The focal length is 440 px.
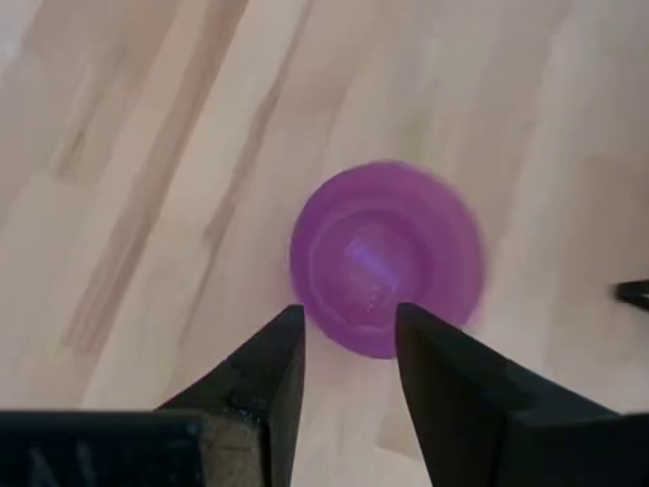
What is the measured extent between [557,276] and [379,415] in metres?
0.162

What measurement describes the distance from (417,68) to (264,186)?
14.9 cm

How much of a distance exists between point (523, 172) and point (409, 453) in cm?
21.7

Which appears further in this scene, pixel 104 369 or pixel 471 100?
pixel 471 100

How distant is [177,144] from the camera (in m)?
0.305

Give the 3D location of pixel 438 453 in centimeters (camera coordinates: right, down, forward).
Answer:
(2.1, 3.9, 8.2)

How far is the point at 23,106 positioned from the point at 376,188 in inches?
9.99

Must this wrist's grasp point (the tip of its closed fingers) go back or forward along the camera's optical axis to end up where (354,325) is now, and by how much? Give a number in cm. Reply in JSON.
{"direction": "forward", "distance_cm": 18.9}

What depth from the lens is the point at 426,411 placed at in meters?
0.086

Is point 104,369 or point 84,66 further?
point 84,66

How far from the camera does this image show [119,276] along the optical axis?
28.6 cm

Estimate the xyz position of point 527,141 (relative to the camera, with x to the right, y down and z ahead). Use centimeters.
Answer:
(15.3, -7.7, 33.8)

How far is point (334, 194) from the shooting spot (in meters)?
0.302

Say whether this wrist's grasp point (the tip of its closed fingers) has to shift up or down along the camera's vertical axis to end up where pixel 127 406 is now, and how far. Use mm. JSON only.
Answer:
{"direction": "down", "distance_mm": 85}

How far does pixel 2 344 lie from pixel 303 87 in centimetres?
26.8

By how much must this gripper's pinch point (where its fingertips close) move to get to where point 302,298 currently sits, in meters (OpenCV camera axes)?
(-0.021, 0.018, 0.188)

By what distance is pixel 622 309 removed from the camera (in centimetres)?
32.3

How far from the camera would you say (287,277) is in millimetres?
299

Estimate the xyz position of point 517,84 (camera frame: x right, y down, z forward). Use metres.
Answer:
(0.148, -0.123, 0.346)

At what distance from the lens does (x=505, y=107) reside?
13.42 inches

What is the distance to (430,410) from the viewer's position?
0.085 metres

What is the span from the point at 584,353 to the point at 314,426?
0.644 ft

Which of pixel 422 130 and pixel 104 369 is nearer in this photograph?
pixel 104 369

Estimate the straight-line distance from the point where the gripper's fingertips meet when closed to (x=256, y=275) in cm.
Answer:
19.5

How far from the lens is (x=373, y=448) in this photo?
0.287m
